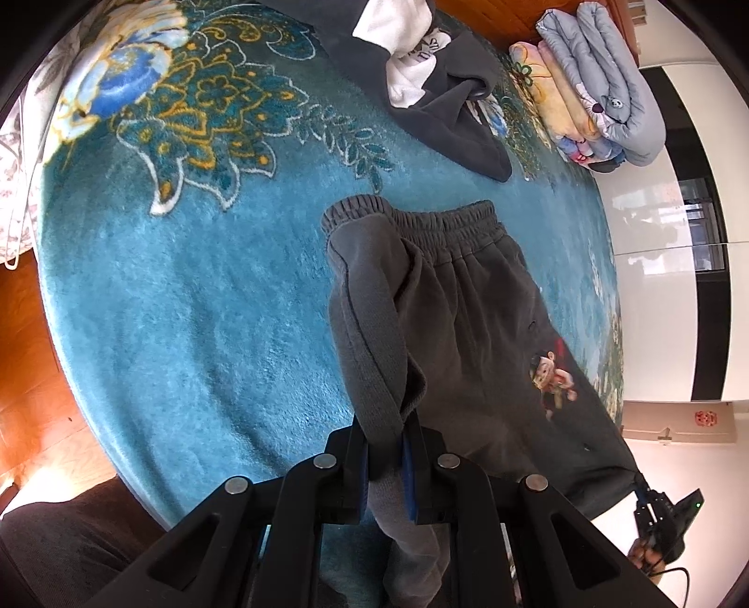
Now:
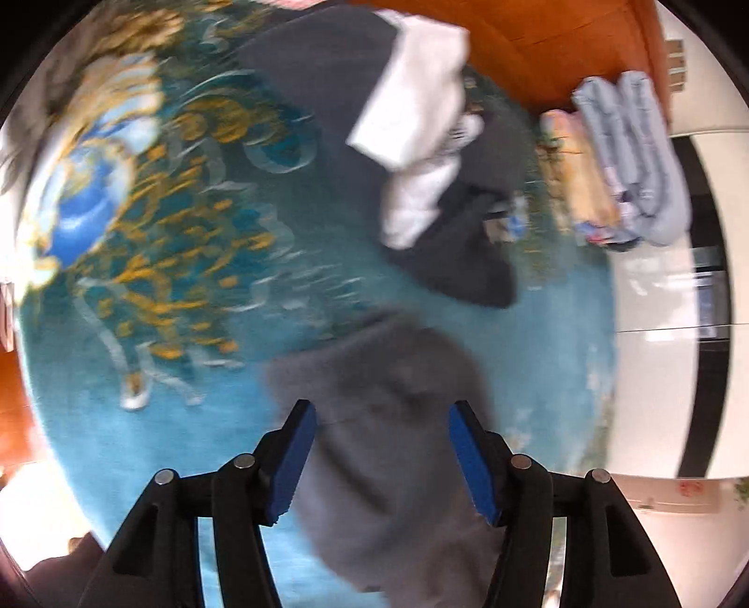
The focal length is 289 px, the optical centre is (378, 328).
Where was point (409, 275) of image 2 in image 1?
[413, 134]
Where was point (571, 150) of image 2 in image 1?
[541, 75]
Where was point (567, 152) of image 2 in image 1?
[537, 77]
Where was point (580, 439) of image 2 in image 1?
[596, 345]
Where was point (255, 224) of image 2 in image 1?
[279, 86]
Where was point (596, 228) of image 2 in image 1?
[576, 144]
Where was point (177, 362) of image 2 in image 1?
[213, 170]
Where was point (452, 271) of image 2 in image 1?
[449, 133]
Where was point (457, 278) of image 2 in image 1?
[454, 141]
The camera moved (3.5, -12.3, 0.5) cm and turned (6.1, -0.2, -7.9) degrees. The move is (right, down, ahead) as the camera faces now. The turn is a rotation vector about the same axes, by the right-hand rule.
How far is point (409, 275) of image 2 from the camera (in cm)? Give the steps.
Match in image 1: (413, 134)
Lens distortion: too large to triangulate
Depth ≈ 27.4 cm
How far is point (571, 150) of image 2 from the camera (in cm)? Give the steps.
Match in image 1: (541, 75)
Lens distortion: too large to triangulate
Depth ≈ 57.6 cm
